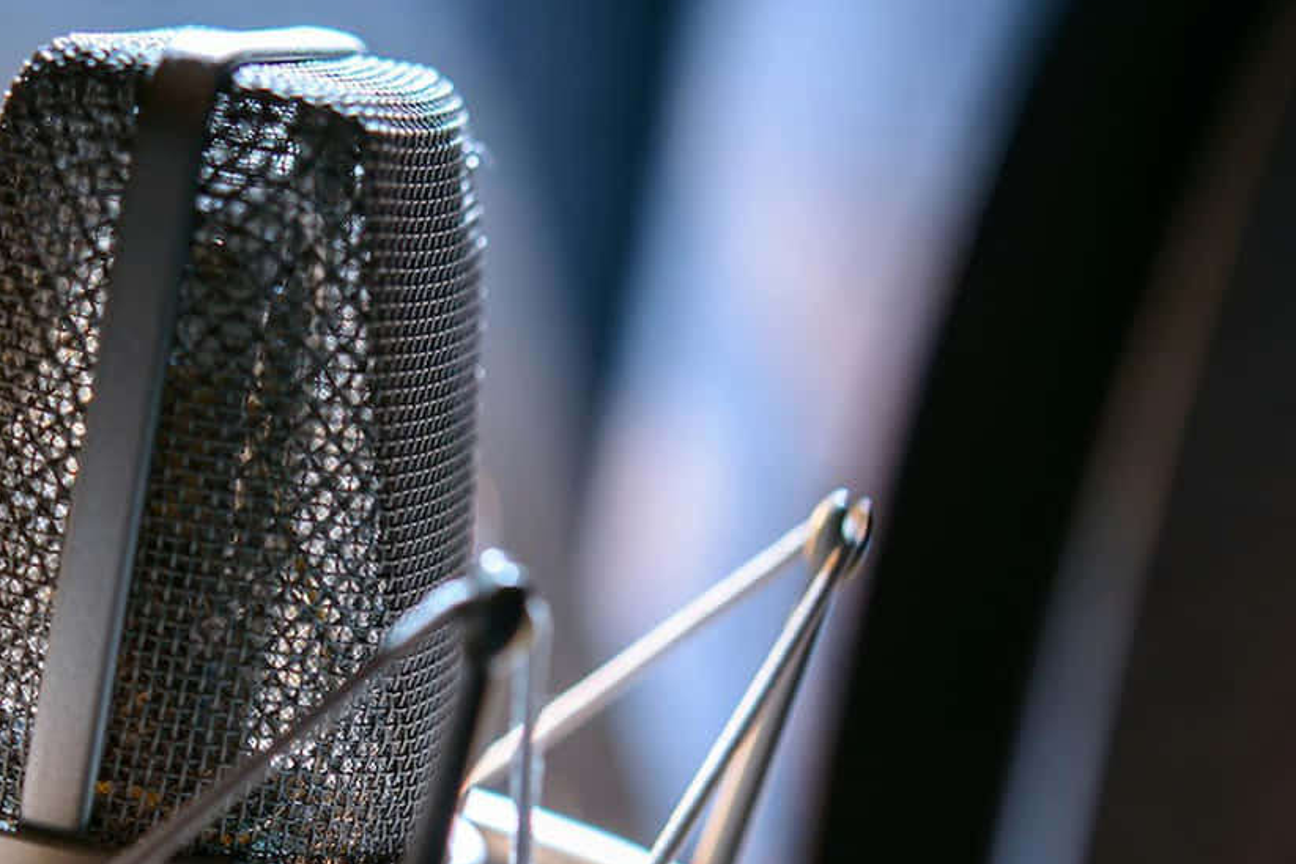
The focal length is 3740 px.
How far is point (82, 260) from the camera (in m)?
0.370
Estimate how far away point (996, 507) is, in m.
0.274
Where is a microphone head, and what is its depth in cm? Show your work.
Pixel: (224, 461)
Edge pixels: (90, 836), (284, 63)
Span in the image = sqrt((284 - 90)**2 + (836 - 63)**2) = 797 px
True span ~ 7.9 cm
Distance = focal length * true span / span in the image = 3740 * 7.9 / 797 = 37.1 cm
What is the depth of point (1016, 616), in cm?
27.3
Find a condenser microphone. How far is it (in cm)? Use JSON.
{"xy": [88, 694], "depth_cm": 36.3}
